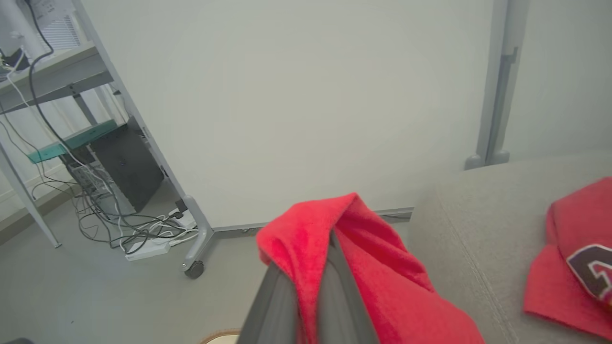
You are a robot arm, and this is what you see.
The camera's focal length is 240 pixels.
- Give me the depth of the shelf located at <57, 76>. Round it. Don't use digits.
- eighty centimetres
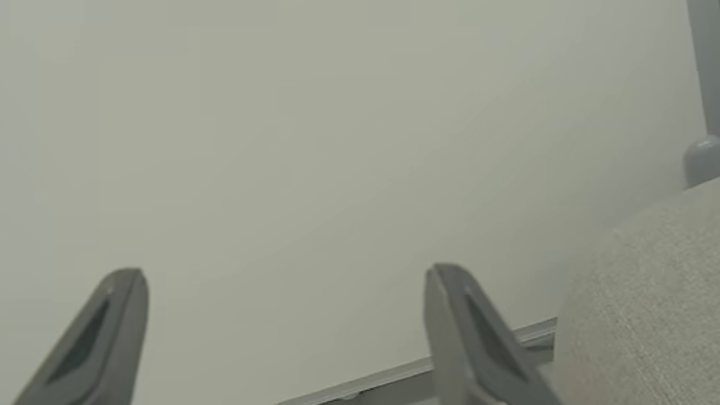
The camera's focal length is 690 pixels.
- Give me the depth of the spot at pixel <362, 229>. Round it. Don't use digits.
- seventy-five centimetres
